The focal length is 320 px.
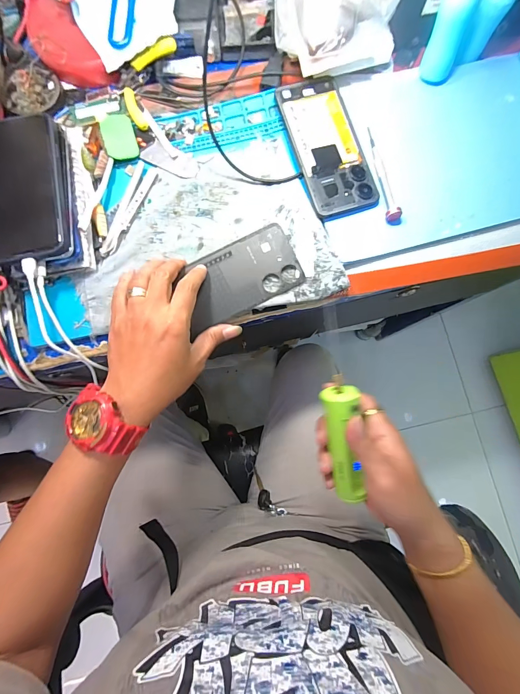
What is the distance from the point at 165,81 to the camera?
39.3cm

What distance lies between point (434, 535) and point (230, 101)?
52.2cm

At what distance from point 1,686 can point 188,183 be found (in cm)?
47.1

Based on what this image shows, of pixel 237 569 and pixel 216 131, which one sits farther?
pixel 216 131

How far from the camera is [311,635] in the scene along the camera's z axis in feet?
0.84

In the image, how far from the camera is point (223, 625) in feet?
0.91

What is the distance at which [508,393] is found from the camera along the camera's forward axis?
1.13 meters

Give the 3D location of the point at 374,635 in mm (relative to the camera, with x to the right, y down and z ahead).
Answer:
(97, 242, 266)

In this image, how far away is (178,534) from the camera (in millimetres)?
486

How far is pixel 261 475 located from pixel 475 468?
3.387 feet

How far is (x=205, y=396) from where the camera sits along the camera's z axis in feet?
3.62

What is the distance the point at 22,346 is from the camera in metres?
0.36

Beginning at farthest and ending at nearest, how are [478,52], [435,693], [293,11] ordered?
1. [478,52]
2. [293,11]
3. [435,693]

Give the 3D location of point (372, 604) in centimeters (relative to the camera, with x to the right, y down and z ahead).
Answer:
(11.9, 27.1, 33.4)

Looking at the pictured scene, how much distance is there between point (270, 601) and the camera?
1.003 feet

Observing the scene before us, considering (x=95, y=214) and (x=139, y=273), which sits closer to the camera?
(x=139, y=273)

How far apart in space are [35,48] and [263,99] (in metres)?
0.29

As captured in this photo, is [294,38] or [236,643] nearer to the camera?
[236,643]

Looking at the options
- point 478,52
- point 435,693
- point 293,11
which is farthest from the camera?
point 478,52

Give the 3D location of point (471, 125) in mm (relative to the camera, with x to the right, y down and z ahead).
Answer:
(269, -280, 402)

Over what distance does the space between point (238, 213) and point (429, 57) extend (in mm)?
288

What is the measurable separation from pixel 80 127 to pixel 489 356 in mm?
1387

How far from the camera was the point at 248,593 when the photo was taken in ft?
1.07
